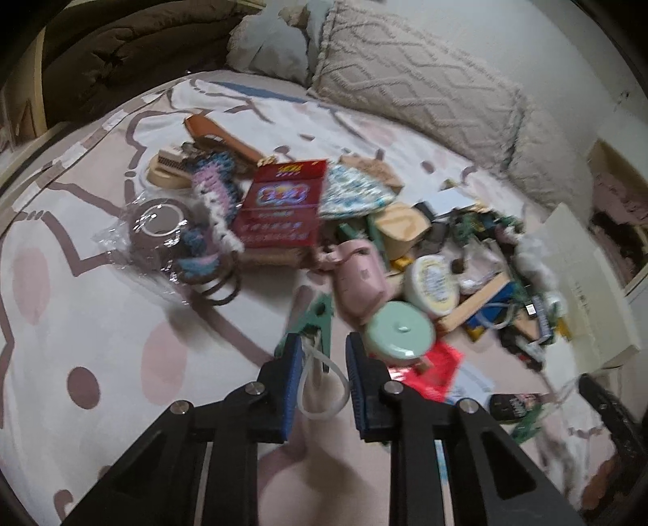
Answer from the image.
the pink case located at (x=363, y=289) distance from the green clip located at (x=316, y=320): 3.7 centimetres
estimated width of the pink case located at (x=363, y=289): 3.7 centimetres
